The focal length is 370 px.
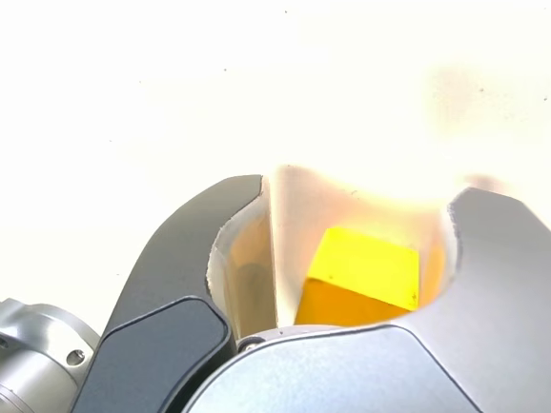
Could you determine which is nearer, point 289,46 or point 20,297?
point 289,46

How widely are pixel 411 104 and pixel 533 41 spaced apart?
0.038 m

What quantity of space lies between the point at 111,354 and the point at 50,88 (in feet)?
0.575

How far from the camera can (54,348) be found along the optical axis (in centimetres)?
26.2

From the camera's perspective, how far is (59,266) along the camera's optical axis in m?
0.253

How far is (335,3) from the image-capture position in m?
0.129

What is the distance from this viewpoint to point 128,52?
0.165 metres

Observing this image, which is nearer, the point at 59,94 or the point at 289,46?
the point at 289,46

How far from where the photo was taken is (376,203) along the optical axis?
156 mm

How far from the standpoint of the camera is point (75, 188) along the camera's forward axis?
21.5 cm

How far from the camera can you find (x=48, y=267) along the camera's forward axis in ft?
0.847

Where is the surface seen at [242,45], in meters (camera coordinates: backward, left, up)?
(-0.146, 0.013, 0.063)

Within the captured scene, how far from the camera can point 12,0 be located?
0.569 ft

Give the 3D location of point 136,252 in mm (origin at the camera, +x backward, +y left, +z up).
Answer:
(-220, 83, -28)

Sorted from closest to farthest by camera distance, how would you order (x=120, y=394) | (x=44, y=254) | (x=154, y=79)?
(x=120, y=394) < (x=154, y=79) < (x=44, y=254)

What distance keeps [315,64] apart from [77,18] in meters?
0.112

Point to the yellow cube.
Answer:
(363, 287)

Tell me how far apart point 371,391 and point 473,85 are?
113mm
